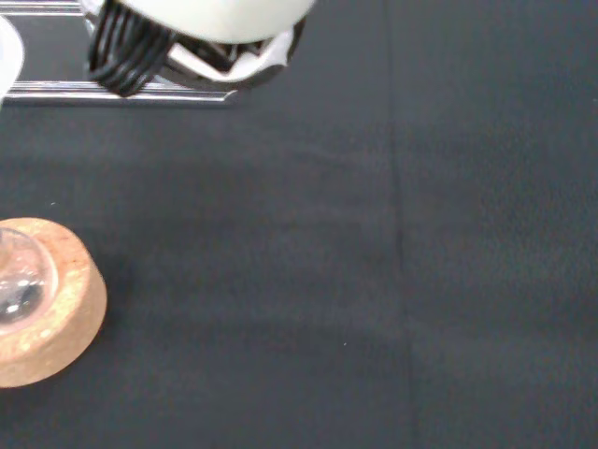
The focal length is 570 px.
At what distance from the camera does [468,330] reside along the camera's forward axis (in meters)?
0.289

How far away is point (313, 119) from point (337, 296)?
0.437 ft

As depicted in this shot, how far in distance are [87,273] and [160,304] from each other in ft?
0.139

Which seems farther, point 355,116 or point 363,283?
point 355,116

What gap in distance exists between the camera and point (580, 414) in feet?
0.869

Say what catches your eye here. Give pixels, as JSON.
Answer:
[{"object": "cork ring", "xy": [56, 309]}]

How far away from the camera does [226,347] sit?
0.282m

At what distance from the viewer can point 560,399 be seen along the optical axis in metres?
0.269

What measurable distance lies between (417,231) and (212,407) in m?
0.147

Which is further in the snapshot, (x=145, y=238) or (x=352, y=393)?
(x=145, y=238)

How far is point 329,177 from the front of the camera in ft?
1.140

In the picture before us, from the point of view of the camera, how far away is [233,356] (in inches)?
10.99

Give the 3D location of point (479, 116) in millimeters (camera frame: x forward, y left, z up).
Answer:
(380, -118, 72)

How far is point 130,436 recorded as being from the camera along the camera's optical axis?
0.843 feet

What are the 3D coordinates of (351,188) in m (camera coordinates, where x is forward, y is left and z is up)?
(0.342, -0.030, 0.022)

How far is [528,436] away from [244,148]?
22.4 cm

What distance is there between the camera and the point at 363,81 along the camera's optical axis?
39.9cm
